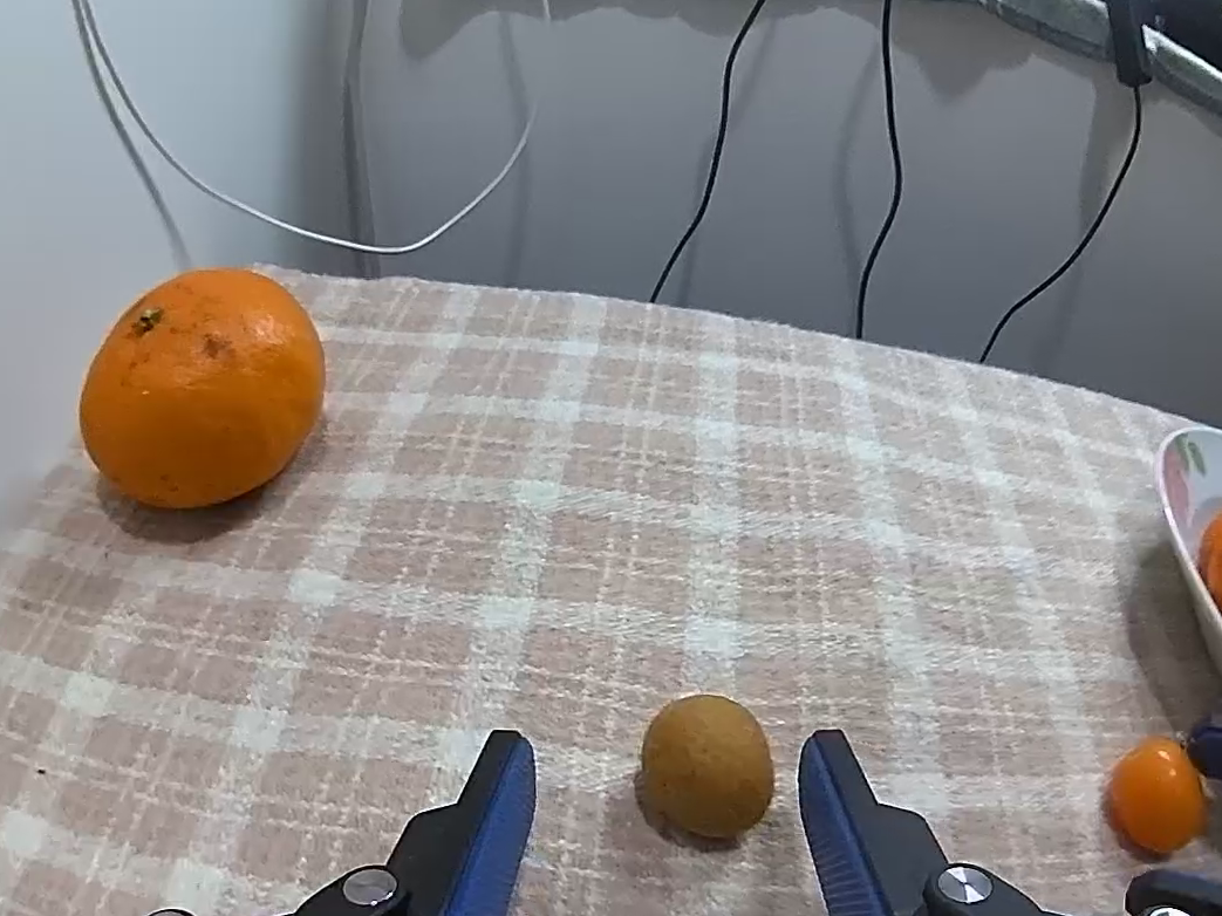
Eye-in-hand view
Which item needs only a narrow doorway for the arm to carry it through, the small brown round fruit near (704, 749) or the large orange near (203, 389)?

the small brown round fruit

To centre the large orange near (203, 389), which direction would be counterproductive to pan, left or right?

right

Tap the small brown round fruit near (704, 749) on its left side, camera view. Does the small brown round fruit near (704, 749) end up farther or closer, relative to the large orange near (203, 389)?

farther

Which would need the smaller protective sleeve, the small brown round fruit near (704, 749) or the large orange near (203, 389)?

the small brown round fruit

